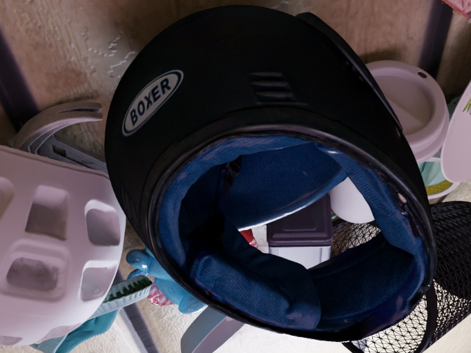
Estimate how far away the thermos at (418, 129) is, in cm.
76.7
